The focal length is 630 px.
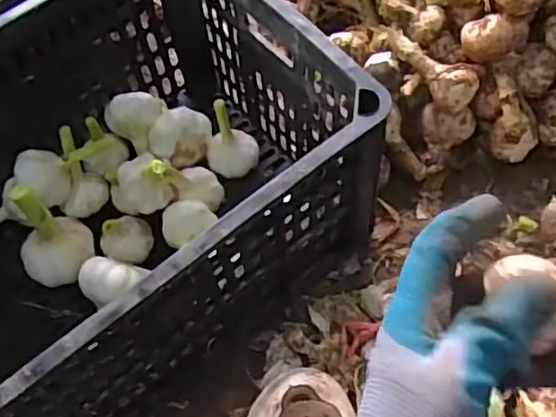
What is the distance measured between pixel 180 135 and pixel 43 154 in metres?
0.138

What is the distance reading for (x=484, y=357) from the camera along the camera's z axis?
0.267 m

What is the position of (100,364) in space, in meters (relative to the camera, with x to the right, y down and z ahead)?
(-0.134, 0.117, 0.467)

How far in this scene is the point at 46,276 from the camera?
2.004 feet

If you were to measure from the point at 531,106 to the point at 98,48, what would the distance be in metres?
0.458

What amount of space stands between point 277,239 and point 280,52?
16.8 cm

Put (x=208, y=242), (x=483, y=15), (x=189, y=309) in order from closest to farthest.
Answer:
(x=208, y=242), (x=189, y=309), (x=483, y=15)

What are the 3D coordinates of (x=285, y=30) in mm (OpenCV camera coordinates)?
(6, -149, 523)

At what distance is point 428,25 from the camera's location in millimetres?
670

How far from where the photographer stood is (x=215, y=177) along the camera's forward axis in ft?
2.141

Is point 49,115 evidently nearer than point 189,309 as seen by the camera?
No

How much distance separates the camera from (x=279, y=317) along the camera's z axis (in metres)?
0.626

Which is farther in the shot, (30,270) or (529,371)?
(30,270)

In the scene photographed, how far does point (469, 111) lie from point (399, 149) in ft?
0.277

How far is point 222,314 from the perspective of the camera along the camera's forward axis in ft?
1.952

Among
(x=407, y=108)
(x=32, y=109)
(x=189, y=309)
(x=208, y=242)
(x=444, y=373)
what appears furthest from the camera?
(x=407, y=108)

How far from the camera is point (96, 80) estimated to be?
0.634 metres

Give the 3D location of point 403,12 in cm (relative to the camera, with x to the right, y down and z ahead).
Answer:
(13.6, -21.2, 67.9)

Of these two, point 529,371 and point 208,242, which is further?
point 208,242

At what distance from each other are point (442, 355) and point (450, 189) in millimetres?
454

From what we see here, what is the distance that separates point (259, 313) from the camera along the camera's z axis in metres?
0.608

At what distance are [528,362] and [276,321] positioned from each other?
33.4 cm

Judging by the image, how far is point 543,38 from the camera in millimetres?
678
